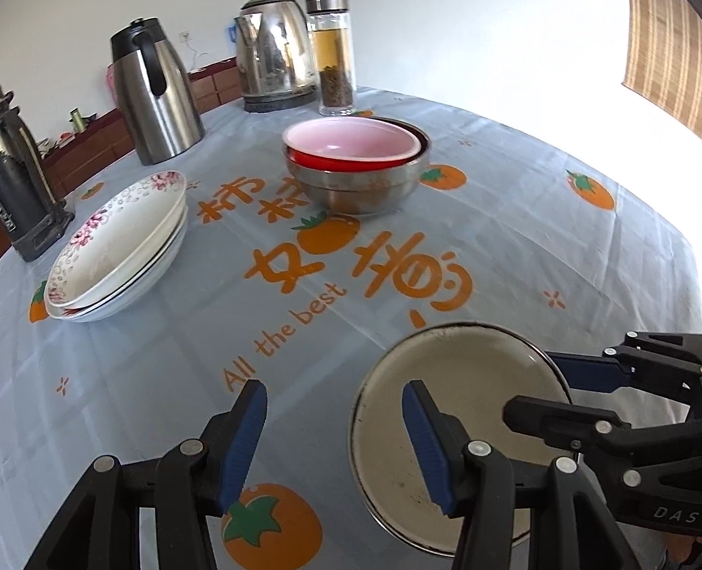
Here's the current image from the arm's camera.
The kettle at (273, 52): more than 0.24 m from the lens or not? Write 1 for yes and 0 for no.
1

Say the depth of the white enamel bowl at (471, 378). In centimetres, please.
13.6 cm

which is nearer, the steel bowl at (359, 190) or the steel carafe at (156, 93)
The steel bowl

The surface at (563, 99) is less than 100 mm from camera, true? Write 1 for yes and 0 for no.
0

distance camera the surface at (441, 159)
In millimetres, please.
345 mm

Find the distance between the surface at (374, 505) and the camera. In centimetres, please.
9.5 cm

